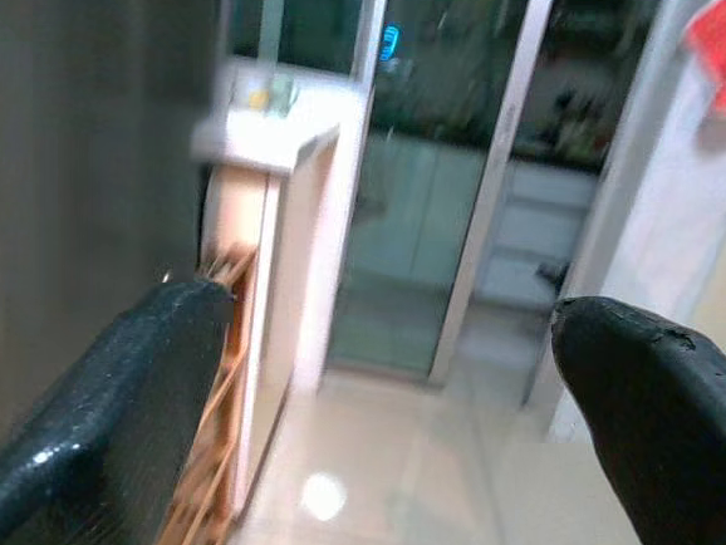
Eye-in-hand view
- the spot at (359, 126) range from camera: 45 in
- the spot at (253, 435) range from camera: 36 in
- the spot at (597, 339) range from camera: 3 in
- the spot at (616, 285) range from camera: 48 in
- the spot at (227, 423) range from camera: 33 in
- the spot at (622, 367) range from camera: 3 in
